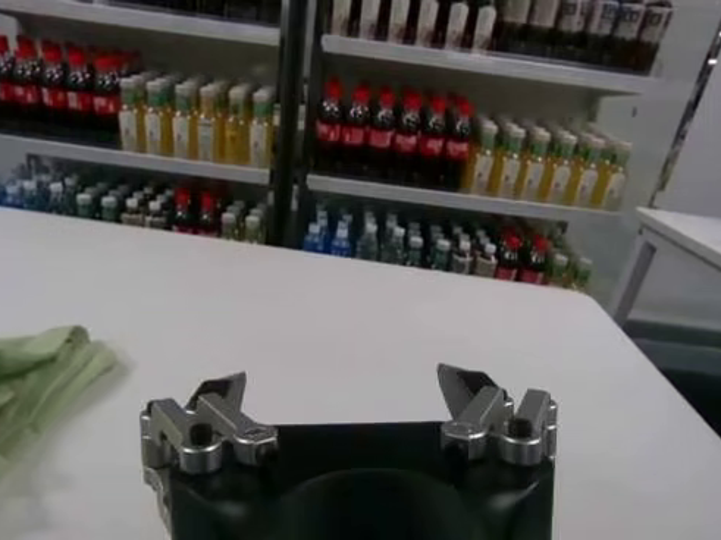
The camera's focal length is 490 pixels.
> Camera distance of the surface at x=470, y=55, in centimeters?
125.3 centimeters
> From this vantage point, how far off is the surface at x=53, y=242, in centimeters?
58.8 centimeters
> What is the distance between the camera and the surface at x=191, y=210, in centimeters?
141.5 centimeters
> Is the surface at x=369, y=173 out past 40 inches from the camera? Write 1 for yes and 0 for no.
1
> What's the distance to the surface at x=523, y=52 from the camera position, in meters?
1.296 meters
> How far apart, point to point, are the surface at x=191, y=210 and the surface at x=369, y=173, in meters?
0.533 meters
